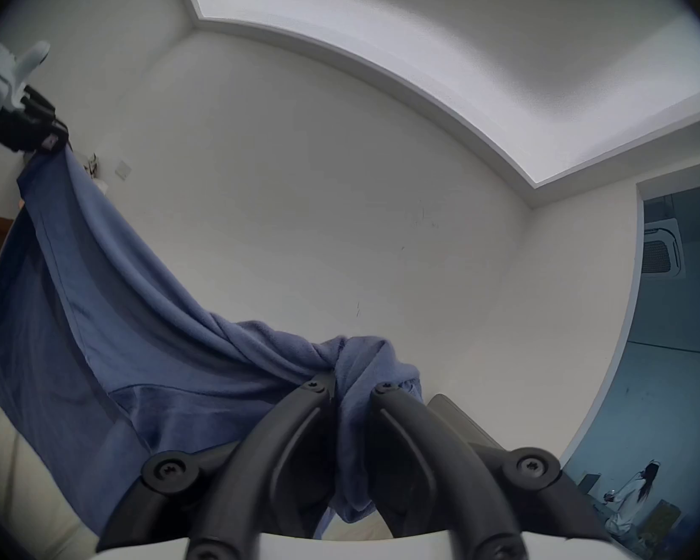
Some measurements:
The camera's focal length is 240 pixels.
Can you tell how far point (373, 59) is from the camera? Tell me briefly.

Estimated at 116.2 cm.

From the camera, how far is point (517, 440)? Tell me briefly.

The camera is 64.3 cm from point (517, 440).

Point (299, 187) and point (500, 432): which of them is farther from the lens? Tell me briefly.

Point (299, 187), by depth.

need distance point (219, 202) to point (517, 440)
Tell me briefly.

Estimated: 175.6 cm.

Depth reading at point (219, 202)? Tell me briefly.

Approximately 112.6 cm.

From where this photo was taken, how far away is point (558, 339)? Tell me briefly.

I'd say 74.9 cm.

